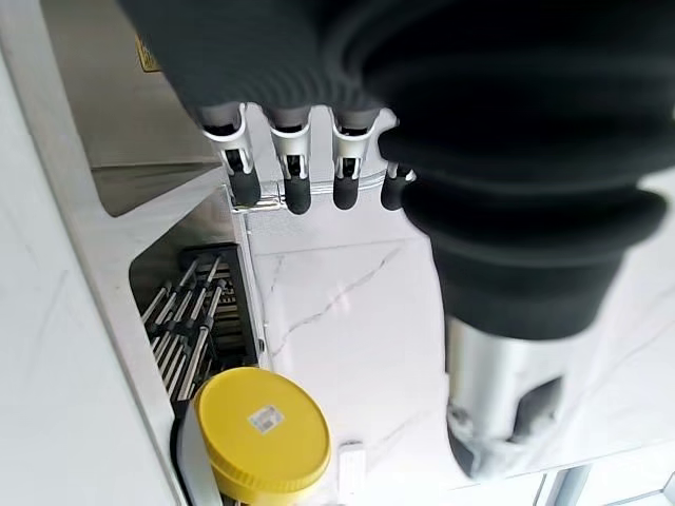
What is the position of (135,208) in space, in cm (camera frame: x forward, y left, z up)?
(18.7, 11.7, 3.6)

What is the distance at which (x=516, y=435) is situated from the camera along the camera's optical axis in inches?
3.16

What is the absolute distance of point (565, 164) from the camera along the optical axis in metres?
0.046

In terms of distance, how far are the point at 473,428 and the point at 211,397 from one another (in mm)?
398

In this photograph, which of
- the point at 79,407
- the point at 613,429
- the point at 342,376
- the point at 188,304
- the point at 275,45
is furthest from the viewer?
the point at 613,429

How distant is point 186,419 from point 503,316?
0.205 meters

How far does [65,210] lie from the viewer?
0.129 m

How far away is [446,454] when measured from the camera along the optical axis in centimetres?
102.5

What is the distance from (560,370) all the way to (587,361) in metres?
1.145

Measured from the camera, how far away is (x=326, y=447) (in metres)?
0.434

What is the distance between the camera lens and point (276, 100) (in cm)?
7.6

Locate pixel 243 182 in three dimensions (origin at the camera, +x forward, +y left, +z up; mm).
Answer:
(154, 47, 42)

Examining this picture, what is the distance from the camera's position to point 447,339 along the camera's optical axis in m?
0.079

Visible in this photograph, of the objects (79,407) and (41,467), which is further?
(79,407)

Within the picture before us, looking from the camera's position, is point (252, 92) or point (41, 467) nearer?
point (252, 92)

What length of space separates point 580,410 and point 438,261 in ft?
4.311

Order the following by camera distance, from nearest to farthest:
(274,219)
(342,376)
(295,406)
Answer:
(295,406), (274,219), (342,376)

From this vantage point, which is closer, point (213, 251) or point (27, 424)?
point (27, 424)

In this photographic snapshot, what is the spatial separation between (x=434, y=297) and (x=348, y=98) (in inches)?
29.34

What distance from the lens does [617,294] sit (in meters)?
0.886

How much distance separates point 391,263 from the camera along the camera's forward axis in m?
0.725

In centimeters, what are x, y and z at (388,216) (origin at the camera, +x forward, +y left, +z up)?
(68.1, -9.0, 11.5)

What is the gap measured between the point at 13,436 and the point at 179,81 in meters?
0.109
